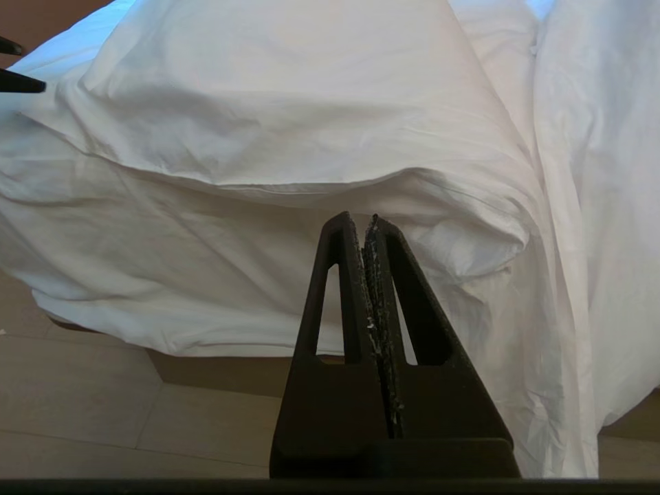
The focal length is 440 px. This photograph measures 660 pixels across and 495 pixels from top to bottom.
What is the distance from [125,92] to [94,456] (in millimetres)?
667

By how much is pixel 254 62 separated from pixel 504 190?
23.2cm

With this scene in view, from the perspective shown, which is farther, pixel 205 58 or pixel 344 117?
pixel 205 58

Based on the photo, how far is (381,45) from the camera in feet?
1.195

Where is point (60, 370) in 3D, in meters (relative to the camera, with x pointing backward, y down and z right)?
(-0.904, 0.253, -0.558)

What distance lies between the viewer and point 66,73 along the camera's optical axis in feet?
1.628

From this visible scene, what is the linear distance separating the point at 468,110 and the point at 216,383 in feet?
2.397

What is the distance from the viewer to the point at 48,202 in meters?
0.520

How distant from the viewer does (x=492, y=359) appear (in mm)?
303

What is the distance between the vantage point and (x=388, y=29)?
380mm

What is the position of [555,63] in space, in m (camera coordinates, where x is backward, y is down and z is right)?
(-0.459, -0.193, 0.236)

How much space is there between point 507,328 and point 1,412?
968 mm

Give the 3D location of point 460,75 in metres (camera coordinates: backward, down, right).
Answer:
(-0.327, -0.128, 0.096)

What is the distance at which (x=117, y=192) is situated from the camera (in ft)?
1.599

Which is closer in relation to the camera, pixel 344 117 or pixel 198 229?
pixel 344 117

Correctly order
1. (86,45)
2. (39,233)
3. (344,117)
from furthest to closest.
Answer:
(86,45) → (39,233) → (344,117)

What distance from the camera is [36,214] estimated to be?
0.533 m

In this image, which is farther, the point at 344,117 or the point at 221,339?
the point at 221,339

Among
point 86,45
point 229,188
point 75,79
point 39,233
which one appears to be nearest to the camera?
point 229,188

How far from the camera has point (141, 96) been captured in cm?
41.2

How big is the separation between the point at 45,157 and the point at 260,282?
28.1 cm

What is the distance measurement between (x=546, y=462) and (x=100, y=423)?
0.797 meters

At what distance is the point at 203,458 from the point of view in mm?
772
